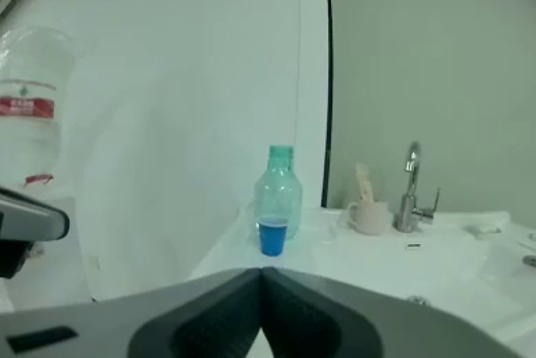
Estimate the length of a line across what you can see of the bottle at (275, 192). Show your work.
True size ≈ 11.7 cm
Opposite edges: (255, 192), (301, 192)
Size in pixels = 301 - 255 = 46 px
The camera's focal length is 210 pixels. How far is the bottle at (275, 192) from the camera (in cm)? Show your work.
Distance = focal length · true size / size in pixels = 210 · 11.7 / 46 = 53.4 cm
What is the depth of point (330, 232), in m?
0.56
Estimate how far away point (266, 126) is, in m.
0.65
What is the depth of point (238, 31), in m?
0.66
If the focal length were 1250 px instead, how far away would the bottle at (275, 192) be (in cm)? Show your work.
Distance = focal length · true size / size in pixels = 1250 · 11.7 / 46 = 317.9 cm
